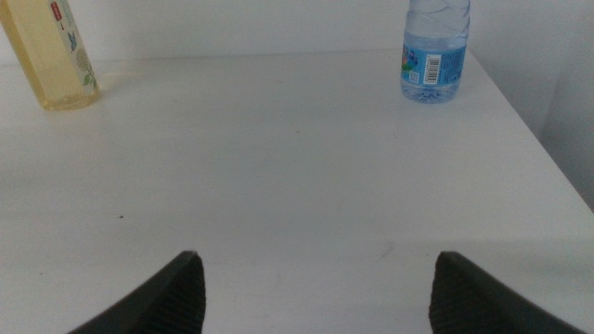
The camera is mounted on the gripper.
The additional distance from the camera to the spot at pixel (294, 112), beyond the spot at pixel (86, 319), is 20.6 centimeters.
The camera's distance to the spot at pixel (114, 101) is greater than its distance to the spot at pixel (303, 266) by 23.0 centimeters.
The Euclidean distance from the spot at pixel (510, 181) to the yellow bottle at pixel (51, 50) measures 48.4 centimeters.
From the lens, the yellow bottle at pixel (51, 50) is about 46.6 centimeters away.
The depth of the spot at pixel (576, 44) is 58.3 centimeters.
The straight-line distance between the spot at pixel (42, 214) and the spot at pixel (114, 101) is 20.8 centimeters.
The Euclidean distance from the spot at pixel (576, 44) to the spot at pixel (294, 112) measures 42.0 centimeters.
